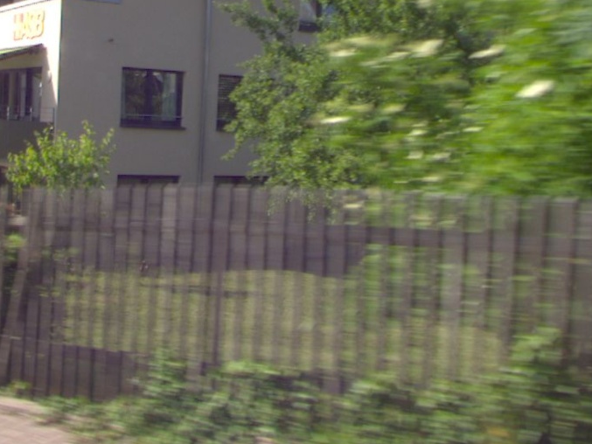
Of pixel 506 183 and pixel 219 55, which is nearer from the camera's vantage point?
pixel 506 183

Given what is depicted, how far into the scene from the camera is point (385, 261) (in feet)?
14.2

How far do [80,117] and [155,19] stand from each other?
3492 mm

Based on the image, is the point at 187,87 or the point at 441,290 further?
the point at 187,87

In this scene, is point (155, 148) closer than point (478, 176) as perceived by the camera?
No

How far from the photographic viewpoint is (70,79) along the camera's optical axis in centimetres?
2217

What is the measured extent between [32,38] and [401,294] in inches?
848

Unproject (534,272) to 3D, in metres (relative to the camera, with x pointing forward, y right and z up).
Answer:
(3.79, 0.95, -0.19)

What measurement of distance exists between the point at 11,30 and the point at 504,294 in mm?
23567

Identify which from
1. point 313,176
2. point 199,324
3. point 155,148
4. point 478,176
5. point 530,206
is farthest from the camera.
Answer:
point 155,148

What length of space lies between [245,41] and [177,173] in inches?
174

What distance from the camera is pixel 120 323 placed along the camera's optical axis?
40.3ft

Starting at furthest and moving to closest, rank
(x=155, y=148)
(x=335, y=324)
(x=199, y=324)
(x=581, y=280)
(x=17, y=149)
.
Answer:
(x=155, y=148)
(x=17, y=149)
(x=335, y=324)
(x=199, y=324)
(x=581, y=280)

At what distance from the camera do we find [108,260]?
14.8 ft

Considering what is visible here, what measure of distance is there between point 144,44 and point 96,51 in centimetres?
149

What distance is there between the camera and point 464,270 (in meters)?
3.75

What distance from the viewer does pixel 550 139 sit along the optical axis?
4066 millimetres

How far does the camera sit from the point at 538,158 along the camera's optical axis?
4158 millimetres

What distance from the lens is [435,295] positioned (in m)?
3.81

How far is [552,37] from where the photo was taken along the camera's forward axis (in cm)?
434

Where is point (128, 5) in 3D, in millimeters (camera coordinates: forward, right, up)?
(22983, -4620, 5737)

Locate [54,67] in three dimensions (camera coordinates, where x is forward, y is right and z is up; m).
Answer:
(22.16, -6.46, 3.97)

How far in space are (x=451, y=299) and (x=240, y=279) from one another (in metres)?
1.07
